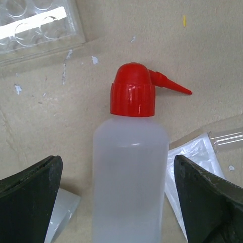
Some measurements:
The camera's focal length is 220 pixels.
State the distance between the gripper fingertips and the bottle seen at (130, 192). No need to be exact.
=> 0.03 m
